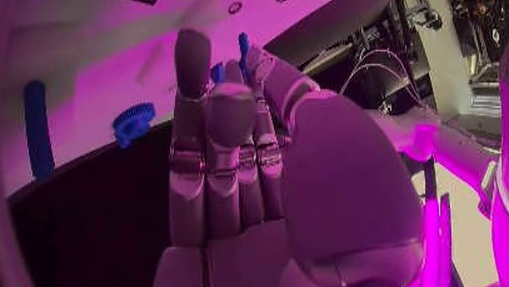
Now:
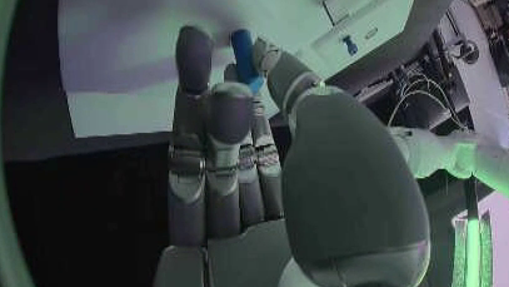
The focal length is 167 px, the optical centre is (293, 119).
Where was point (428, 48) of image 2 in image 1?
[388, 12]
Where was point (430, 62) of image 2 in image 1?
[389, 27]
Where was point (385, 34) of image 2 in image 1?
out of view
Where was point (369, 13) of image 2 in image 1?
out of view
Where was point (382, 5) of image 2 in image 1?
out of view
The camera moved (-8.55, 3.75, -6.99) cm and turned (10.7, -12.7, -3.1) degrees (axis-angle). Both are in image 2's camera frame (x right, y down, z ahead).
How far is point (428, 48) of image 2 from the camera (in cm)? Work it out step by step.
Same point in image 1: (388, 12)
Lens distortion: too large to triangulate
Depth by eye ≈ 49.5 cm
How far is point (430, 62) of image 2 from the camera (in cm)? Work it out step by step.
Same point in image 1: (389, 27)
Lens distortion: too large to triangulate
Depth by eye ≈ 51.8 cm
